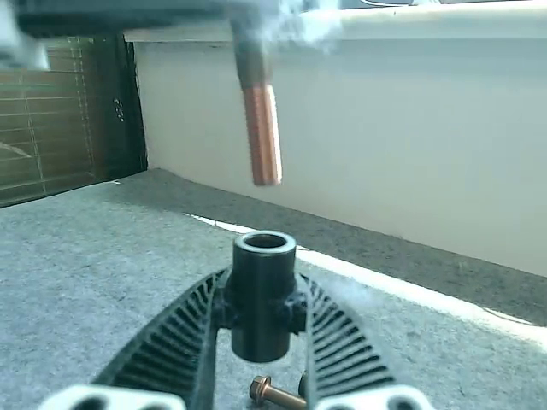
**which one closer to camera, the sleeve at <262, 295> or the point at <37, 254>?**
sleeve at <262, 295>

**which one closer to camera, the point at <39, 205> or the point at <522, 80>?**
point at <522, 80>

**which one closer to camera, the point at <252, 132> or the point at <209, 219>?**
point at <252, 132>

